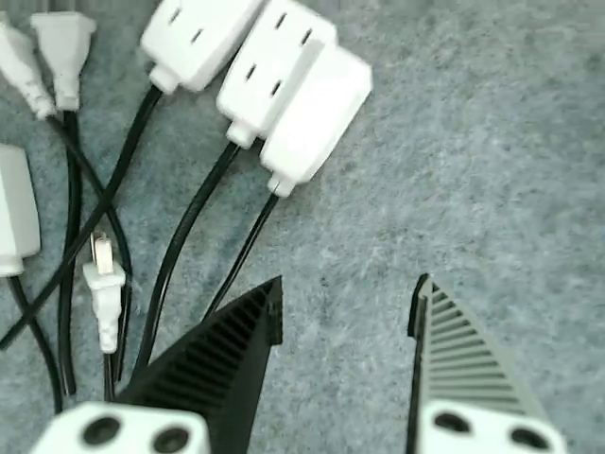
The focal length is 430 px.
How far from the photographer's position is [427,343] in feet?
0.328

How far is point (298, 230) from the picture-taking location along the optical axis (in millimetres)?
185

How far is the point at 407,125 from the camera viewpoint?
177 mm

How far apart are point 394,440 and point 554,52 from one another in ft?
0.552

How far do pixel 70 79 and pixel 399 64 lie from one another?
0.448ft

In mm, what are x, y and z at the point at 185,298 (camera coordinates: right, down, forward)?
(-48, 34, 191)

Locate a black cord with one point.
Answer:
(180, 246)

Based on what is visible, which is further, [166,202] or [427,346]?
[166,202]

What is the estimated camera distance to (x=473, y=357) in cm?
9.4

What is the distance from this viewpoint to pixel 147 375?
0.088 meters

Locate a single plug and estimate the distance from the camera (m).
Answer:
(105,293), 0.178 m

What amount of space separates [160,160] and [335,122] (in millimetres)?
83

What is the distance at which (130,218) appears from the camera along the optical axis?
0.193 metres

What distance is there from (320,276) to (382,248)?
29 mm

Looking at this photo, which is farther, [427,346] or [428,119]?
[428,119]

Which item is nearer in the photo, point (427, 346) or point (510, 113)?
point (427, 346)

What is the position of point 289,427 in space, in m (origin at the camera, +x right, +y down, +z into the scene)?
(-0.002, 0.089, 0.187)

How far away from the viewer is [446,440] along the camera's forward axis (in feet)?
0.235

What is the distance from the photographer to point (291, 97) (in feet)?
0.501
